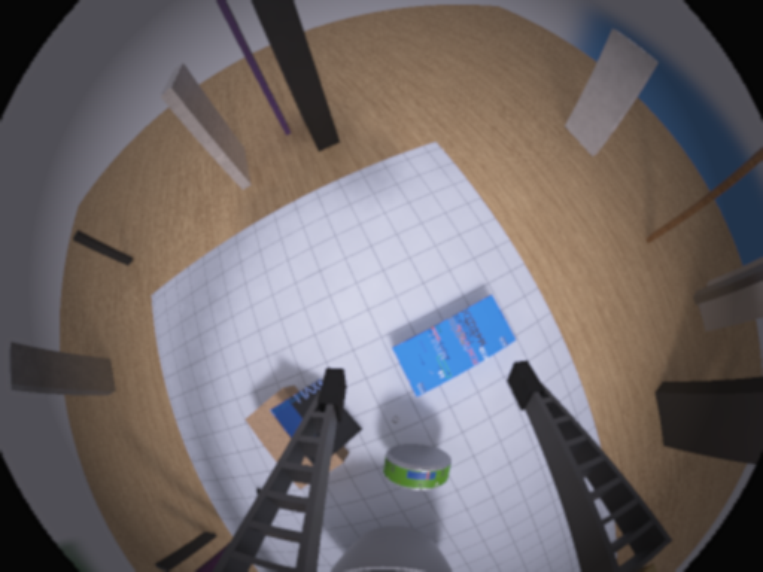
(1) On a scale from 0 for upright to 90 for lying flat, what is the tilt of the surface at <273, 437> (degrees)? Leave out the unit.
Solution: 90
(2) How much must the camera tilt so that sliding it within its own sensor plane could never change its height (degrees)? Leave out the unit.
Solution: 16
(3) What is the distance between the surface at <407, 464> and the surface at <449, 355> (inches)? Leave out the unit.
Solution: 5.9
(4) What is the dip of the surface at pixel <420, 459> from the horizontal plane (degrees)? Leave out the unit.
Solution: 89
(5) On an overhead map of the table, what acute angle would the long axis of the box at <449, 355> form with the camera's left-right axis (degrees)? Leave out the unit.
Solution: 26
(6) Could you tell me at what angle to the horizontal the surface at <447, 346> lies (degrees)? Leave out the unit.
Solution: 0
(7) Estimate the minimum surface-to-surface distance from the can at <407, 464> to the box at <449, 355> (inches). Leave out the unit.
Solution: 2.9
